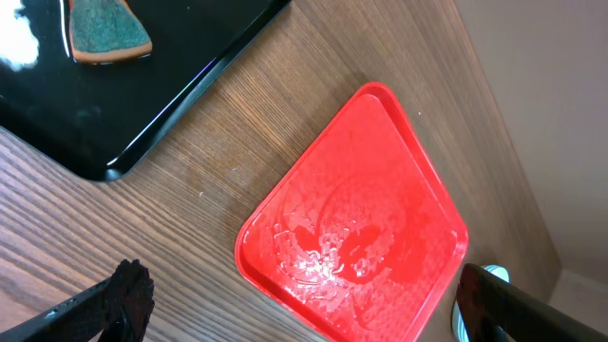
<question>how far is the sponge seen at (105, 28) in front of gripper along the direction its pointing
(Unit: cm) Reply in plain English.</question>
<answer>17.7cm forward.</answer>
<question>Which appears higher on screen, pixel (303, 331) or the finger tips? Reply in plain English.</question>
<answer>In the photo, the finger tips appear higher than pixel (303, 331).</answer>
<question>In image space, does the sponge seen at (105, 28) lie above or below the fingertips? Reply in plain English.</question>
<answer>The sponge seen at (105, 28) appears above the fingertips in the photo.</answer>
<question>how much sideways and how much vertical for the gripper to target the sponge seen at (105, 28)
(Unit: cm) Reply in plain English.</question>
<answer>It needs 14.6cm to the left and 6.8cm up.</answer>
